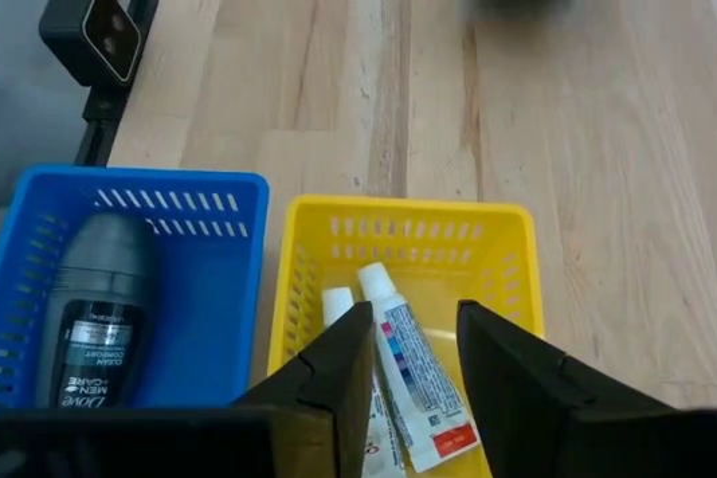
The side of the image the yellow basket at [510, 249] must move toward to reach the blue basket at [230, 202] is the left.
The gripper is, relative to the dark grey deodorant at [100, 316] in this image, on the right.
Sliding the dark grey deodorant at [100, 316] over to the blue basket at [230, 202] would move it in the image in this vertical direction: up.
